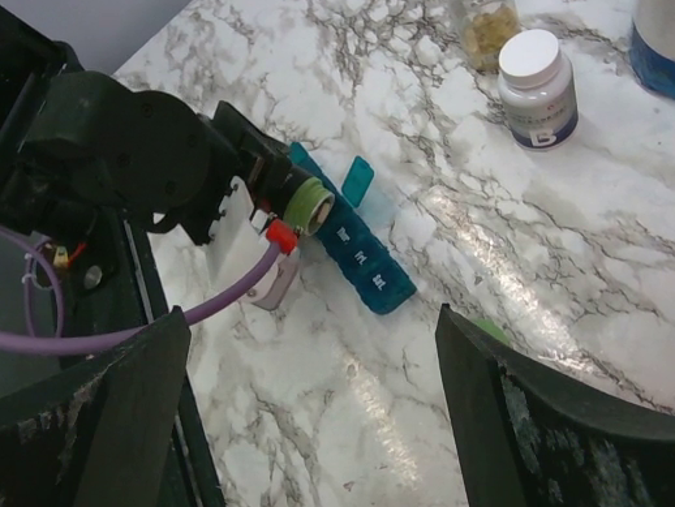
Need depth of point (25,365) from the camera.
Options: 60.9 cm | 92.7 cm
60.9 cm

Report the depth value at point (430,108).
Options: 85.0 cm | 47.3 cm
47.3 cm

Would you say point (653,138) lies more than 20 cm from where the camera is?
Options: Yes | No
Yes

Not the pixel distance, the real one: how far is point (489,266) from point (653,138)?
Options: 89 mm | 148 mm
148 mm

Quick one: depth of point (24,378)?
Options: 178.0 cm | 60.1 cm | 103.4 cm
60.1 cm

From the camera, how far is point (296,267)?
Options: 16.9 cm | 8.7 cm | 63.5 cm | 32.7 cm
32.7 cm

